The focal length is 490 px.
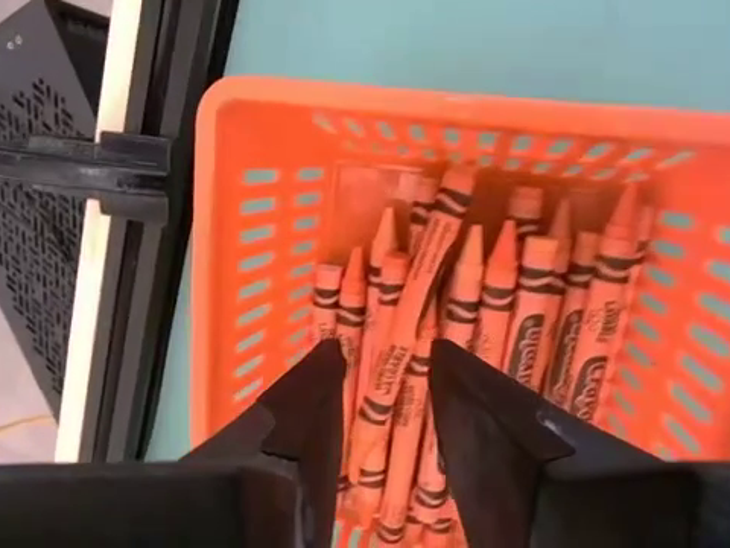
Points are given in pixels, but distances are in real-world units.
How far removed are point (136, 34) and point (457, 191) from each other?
0.108 meters

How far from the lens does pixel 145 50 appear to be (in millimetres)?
149

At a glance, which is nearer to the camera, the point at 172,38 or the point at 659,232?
the point at 659,232

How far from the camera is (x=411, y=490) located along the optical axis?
0.156 metres

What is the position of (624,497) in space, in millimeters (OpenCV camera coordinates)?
(23, 20, 44)

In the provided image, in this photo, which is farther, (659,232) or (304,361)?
(659,232)

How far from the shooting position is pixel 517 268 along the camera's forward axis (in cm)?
13.2

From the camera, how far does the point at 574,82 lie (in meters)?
0.130

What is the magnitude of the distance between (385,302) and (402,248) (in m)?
0.016

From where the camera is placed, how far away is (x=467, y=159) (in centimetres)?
12.4

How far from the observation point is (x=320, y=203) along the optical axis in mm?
147

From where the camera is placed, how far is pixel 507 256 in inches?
5.10

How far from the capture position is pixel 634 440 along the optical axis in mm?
127

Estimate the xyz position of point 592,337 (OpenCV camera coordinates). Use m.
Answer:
(0.059, 0.017, 0.132)

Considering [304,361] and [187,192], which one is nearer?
[304,361]

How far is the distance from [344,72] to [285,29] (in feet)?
0.078

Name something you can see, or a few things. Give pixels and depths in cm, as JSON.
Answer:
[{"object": "orange tray", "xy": [268, 215], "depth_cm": 12.5}]

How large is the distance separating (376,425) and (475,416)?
0.251ft
